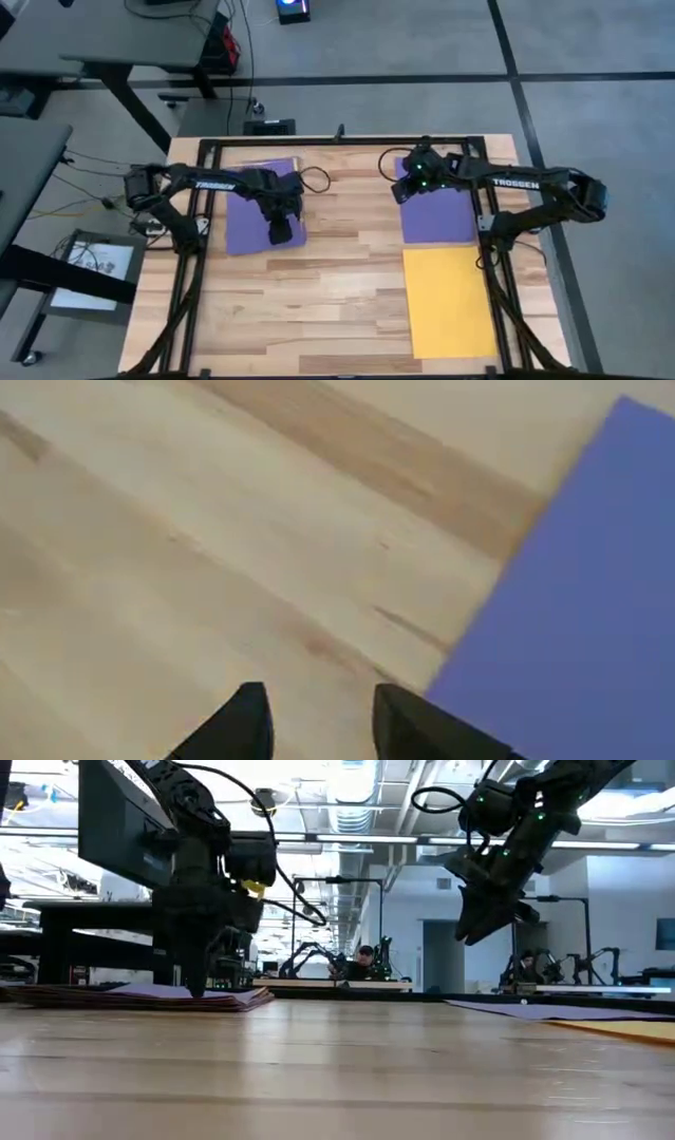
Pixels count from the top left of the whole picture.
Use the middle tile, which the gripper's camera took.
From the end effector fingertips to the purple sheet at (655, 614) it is 145 mm.
